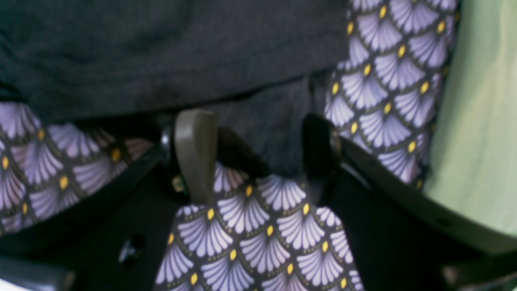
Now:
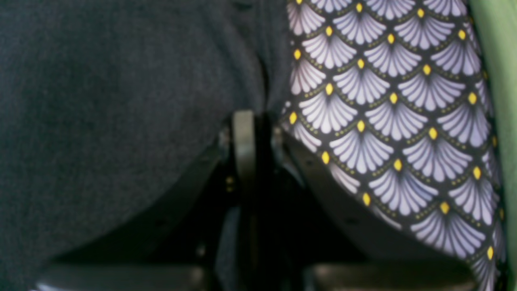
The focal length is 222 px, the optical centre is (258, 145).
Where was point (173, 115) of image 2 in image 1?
out of view
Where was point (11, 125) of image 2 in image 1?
out of view
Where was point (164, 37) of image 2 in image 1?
out of view
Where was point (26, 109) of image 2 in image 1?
out of view
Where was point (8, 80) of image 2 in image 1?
out of view
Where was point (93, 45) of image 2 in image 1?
out of view
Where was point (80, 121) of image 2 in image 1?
out of view
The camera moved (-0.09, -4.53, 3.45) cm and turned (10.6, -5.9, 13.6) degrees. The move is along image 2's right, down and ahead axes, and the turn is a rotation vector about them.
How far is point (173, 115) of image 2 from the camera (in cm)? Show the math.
Same point in image 1: out of view, so can't triangulate
Depth by eye: about 12.7 cm
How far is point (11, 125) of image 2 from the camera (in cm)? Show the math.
Same point in image 1: out of view, so can't triangulate
Depth by eye: about 11.8 cm
